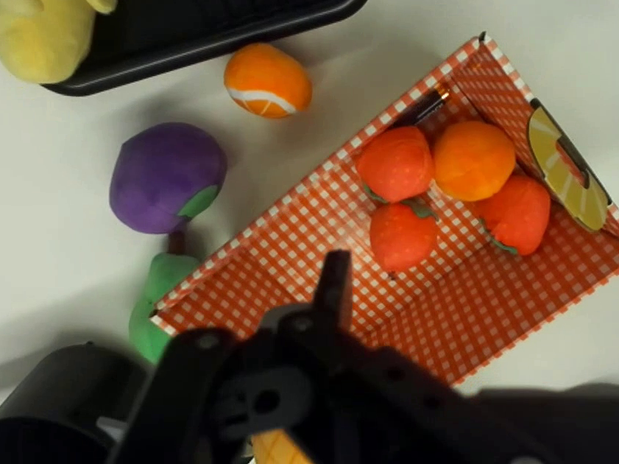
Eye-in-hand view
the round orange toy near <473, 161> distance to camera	363 mm
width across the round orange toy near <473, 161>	55 mm
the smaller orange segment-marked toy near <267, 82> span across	56 mm
